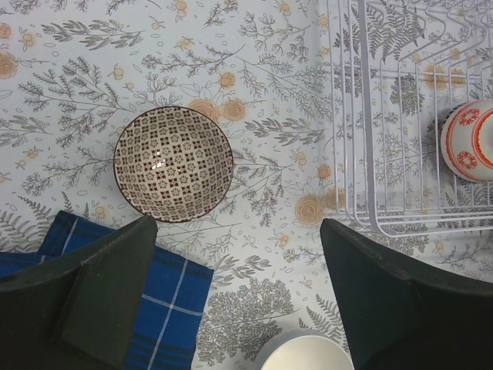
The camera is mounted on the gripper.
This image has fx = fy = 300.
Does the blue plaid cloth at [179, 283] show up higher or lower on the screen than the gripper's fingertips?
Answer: In the photo, the blue plaid cloth at [179, 283] appears lower than the gripper's fingertips.
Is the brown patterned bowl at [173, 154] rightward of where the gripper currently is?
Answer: No.
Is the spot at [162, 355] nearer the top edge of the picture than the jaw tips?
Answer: No.
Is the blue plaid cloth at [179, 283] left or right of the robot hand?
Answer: Should be left.
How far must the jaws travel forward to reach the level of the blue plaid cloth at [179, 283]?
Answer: Estimated 1.9 inches.
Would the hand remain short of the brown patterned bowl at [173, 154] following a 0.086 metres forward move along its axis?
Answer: Yes.
